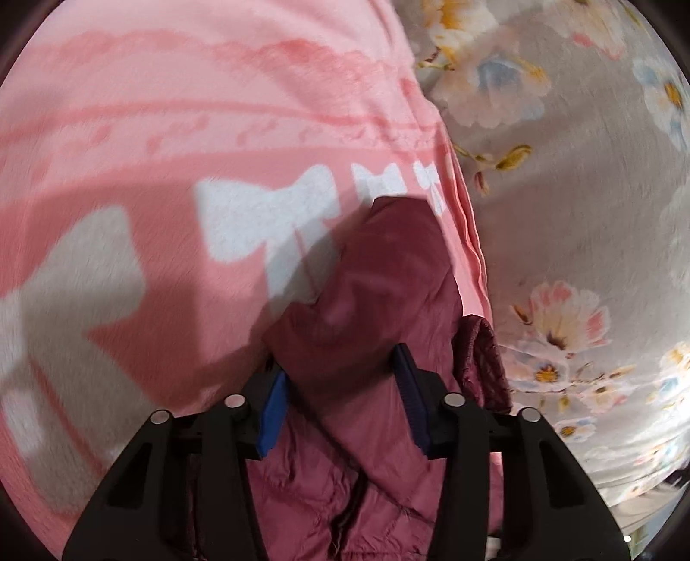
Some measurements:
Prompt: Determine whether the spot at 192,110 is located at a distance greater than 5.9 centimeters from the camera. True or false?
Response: true

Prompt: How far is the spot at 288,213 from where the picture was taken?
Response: 15.0 centimeters

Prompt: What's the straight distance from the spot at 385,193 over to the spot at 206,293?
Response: 21.0 centimeters

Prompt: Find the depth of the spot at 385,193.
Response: 26.0 centimeters

